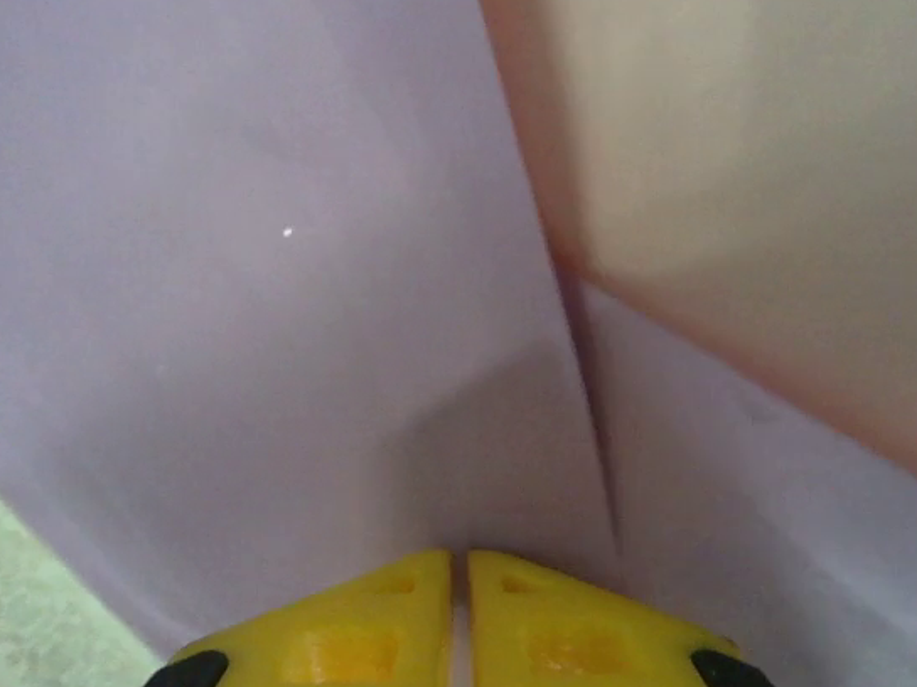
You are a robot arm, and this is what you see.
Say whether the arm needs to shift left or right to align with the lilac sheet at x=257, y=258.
left
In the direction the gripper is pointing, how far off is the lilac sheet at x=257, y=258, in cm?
2.0 cm
